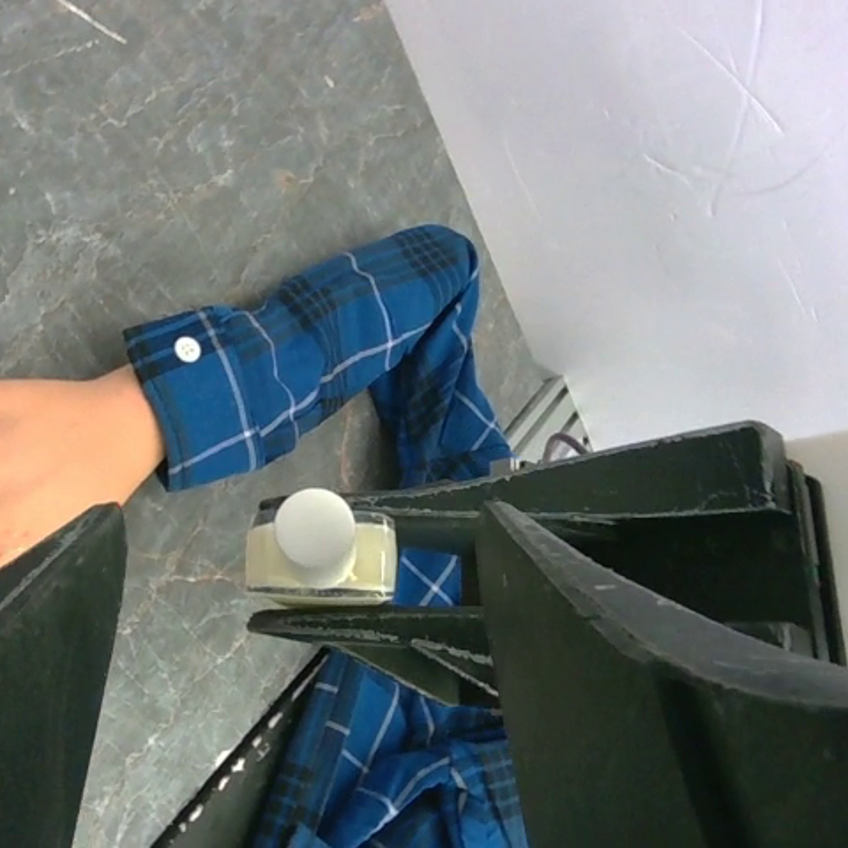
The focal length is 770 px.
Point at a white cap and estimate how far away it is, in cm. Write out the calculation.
Pixel: (313, 516)
Opposite edges: (315, 488), (315, 587)
Size in pixels = 587 - 488 = 99 px
Physical size ≈ 2.2 cm
Depth = focal length * physical size / size in pixels = 770 * 2.2 / 99 = 17.1 cm
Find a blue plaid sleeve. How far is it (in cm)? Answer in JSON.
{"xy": [251, 371], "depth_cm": 38.5}
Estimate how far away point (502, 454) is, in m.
0.527
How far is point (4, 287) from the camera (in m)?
0.355
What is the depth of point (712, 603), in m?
0.178
